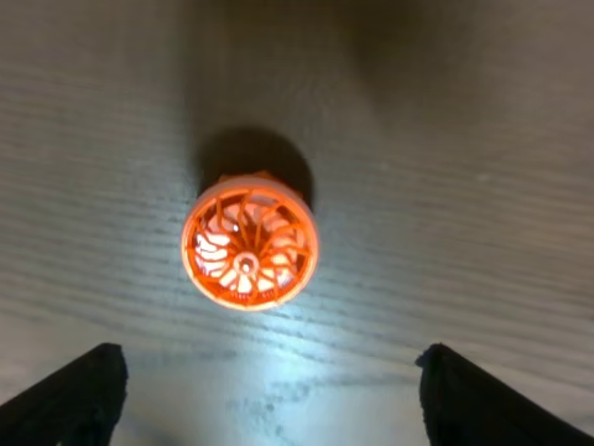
Input: I need the offset from my fingertips to the orange ball at 249,242 along my own left/right, up/down and forward/back axes.
Output: left: 5 millimeters, up: 4 millimeters, forward: 55 millimeters
